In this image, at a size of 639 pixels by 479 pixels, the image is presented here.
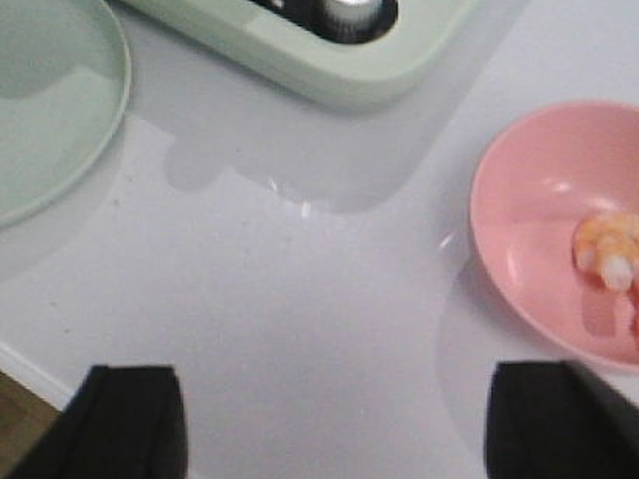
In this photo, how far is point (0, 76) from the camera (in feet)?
1.340

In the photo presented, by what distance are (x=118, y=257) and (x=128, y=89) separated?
0.282 ft

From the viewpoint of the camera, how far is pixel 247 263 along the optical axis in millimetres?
379

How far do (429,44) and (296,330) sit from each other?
0.501 ft

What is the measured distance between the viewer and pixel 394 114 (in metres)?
0.423

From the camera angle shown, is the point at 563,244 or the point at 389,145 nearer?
the point at 563,244

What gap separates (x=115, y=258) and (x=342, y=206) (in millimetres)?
117

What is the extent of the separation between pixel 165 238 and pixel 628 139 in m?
0.231

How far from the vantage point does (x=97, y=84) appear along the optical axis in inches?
16.10

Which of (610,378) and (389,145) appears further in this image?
(389,145)

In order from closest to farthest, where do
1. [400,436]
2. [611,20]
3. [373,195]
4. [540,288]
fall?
[400,436]
[540,288]
[373,195]
[611,20]

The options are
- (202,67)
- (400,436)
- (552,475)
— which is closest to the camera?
(552,475)

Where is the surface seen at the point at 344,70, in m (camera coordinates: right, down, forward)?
(0.012, -0.080, 0.359)

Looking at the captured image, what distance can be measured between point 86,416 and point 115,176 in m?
0.304

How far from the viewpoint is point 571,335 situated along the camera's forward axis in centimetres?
36.1

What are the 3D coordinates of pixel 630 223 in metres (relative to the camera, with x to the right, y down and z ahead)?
(0.152, -0.008, 0.377)

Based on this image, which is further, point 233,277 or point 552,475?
point 233,277

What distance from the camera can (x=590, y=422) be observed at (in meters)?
0.102

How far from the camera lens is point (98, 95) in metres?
0.406

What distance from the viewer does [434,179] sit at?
16.02 inches

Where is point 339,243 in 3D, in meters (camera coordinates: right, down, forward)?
(0.010, 0.002, 0.387)

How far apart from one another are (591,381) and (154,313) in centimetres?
27.9

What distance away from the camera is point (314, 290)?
376 mm
